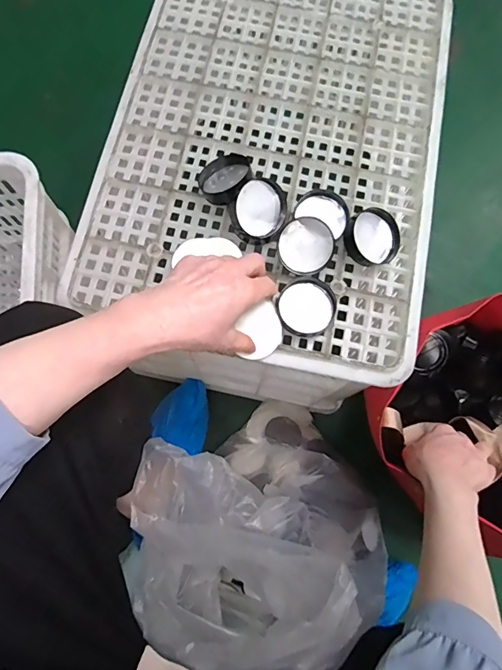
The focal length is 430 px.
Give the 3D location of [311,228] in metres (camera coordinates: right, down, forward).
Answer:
(0.068, -0.119, 0.482)

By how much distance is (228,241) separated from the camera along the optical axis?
508 millimetres

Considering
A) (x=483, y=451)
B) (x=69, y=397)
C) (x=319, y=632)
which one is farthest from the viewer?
(x=483, y=451)

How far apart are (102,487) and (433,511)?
1.103ft

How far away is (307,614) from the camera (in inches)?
15.71

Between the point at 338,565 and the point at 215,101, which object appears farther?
the point at 215,101

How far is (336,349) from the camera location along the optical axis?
1.604ft

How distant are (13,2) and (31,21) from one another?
0.237ft

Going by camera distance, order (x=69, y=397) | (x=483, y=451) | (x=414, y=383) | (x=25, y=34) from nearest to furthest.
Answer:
1. (x=69, y=397)
2. (x=483, y=451)
3. (x=414, y=383)
4. (x=25, y=34)

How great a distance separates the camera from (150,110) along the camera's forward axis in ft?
1.806

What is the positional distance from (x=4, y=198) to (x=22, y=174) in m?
0.103

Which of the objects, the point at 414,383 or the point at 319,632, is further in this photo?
the point at 414,383

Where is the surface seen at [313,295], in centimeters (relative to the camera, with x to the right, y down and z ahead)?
(7.1, -4.5, 48.4)

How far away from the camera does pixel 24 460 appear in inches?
13.56

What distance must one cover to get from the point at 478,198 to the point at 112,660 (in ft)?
3.259

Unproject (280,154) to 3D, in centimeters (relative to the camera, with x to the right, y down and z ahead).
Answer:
(3.7, -22.7, 54.0)

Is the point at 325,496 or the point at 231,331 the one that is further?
the point at 325,496

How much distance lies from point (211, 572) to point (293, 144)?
1.989 ft

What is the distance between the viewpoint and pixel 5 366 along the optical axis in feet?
1.073

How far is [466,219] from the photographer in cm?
89.8

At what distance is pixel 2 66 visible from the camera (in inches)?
59.48

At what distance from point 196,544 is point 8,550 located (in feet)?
0.774

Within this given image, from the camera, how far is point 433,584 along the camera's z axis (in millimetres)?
399
